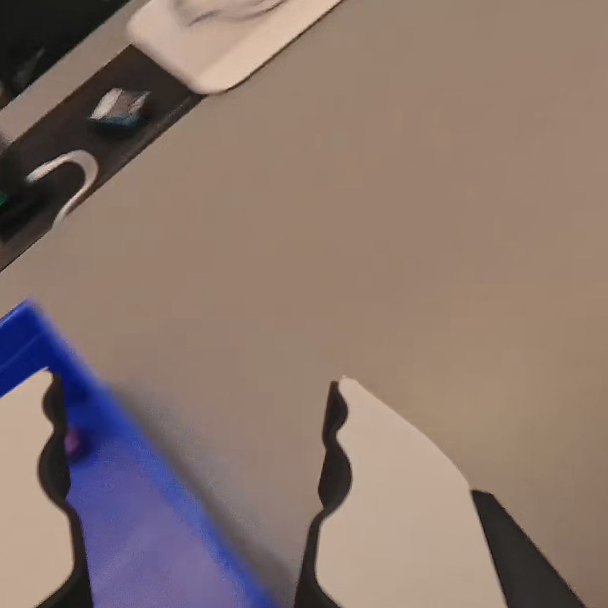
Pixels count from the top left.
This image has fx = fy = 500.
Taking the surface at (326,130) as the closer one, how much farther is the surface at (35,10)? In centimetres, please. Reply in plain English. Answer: 66 centimetres behind.
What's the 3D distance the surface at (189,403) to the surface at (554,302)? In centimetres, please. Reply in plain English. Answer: My estimate is 25 centimetres.
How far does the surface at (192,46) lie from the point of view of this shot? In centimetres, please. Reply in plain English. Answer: Depth: 53 centimetres.
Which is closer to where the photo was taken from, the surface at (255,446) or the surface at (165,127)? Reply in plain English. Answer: The nearer one is the surface at (255,446).
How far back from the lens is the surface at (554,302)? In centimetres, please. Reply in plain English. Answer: Maybe 37 centimetres.
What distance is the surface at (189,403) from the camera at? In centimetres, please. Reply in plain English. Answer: I'd say 35 centimetres.
